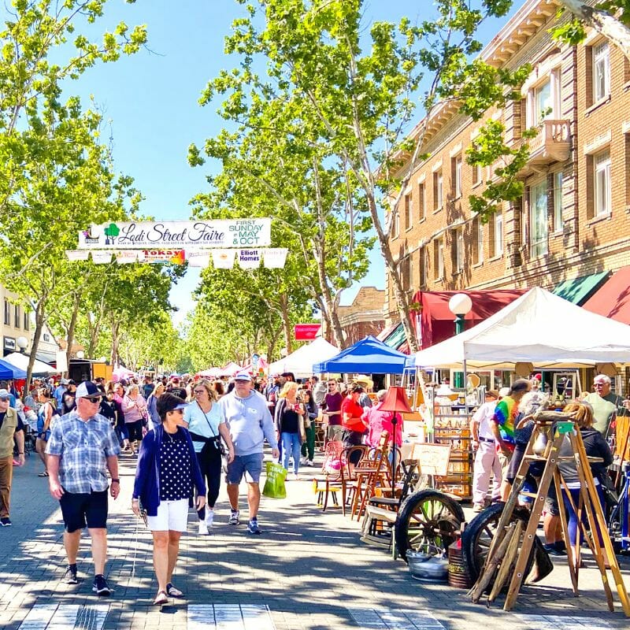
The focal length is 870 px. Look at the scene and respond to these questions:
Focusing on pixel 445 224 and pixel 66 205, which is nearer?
pixel 66 205

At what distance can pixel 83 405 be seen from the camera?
7469mm

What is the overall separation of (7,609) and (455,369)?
10911 mm

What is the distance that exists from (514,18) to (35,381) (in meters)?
27.2

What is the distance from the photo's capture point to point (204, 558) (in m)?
8.77

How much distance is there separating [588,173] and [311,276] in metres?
15.2

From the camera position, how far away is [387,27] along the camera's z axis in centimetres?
2017

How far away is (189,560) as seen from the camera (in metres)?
8.69

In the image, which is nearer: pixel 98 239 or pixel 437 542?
pixel 437 542

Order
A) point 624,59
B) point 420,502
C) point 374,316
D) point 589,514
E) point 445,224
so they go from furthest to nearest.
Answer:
1. point 374,316
2. point 445,224
3. point 624,59
4. point 420,502
5. point 589,514

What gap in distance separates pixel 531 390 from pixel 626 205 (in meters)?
8.90

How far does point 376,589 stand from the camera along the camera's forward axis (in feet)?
25.0

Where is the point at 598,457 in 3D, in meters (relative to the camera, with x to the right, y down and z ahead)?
(2.70, 1.35, 8.23)

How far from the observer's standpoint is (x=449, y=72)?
20.2 m

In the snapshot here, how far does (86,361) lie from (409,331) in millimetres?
33252

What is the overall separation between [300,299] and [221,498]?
117 feet

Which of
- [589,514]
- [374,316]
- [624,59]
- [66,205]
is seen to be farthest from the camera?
[374,316]

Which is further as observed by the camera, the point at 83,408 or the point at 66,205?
the point at 66,205

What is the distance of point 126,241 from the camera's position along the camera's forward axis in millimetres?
22906

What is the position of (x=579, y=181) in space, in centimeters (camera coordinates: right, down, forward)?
(639, -322, 2089)

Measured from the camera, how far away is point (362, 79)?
20.5 metres

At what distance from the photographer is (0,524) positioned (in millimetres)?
10789

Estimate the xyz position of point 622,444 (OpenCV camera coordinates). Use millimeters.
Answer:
(3462, 1458, 9758)
